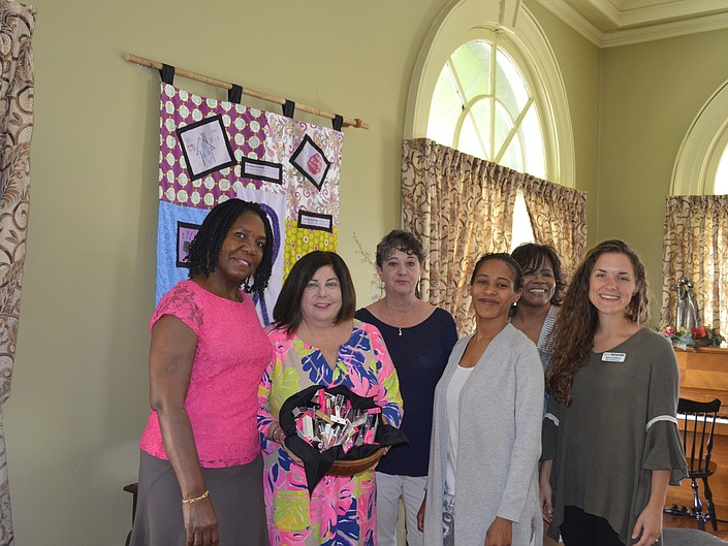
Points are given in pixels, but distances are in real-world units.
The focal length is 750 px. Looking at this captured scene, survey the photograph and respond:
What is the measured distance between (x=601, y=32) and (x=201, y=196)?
4.82m

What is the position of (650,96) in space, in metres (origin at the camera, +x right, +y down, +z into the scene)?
(2.44, -1.51, 6.37)

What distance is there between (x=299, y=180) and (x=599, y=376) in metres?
1.77

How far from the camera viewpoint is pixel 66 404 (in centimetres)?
258

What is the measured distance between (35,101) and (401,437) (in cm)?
161

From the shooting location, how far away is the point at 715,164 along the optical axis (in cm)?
606

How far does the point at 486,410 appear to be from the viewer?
7.12ft

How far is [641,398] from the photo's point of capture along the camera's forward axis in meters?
2.09

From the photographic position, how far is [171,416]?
184 cm

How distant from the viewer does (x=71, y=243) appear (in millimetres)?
2590

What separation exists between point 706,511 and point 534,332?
2990 mm

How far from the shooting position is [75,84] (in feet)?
8.53

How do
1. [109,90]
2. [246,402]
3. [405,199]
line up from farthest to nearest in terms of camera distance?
[405,199], [109,90], [246,402]

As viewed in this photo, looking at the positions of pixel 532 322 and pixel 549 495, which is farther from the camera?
pixel 532 322

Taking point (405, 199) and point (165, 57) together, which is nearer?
point (165, 57)

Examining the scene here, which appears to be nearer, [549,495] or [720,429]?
[549,495]

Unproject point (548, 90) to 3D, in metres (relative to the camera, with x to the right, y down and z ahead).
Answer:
(1.43, -1.41, 5.76)

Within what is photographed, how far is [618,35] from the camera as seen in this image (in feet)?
21.4

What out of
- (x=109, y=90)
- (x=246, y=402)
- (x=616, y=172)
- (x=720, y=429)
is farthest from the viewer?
(x=616, y=172)

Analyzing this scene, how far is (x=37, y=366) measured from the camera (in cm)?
250

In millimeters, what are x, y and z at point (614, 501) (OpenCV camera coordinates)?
(712, 648, 2119)

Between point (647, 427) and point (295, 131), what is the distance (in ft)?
6.73

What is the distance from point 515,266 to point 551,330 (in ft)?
1.42
